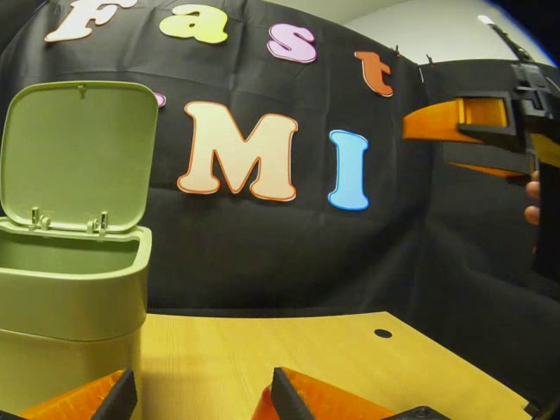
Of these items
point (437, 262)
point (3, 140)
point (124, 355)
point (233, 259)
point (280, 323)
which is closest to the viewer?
point (124, 355)

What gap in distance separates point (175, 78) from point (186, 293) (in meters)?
0.687

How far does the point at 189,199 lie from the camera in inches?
25.68

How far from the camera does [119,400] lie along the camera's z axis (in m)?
0.077

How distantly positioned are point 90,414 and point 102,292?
0.243 feet

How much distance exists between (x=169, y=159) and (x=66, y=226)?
1.433ft

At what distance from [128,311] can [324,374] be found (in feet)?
1.406

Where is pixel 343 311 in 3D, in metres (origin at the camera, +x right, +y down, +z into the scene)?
(0.244, 0.392, 0.891)

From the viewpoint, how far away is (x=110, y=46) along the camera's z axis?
0.553 metres

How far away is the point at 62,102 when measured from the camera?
8.03 inches

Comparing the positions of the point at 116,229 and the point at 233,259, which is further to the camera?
the point at 233,259

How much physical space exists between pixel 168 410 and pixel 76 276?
0.308 m

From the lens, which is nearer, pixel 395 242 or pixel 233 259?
pixel 233 259

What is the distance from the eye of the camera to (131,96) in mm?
241

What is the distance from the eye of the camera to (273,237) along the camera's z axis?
754 millimetres

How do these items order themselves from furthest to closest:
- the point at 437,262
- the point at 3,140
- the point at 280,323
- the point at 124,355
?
the point at 437,262 > the point at 280,323 > the point at 3,140 > the point at 124,355

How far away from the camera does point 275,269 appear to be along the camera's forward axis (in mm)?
771

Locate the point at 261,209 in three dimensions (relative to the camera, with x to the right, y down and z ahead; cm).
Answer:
(-4.8, -0.3, 73.3)

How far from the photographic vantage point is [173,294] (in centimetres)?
66.0

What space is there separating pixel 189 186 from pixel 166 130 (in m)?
0.179

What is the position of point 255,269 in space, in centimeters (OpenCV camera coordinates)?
(-6.4, 18.9, 74.7)

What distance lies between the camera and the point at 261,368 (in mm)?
407

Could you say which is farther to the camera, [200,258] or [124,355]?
[200,258]
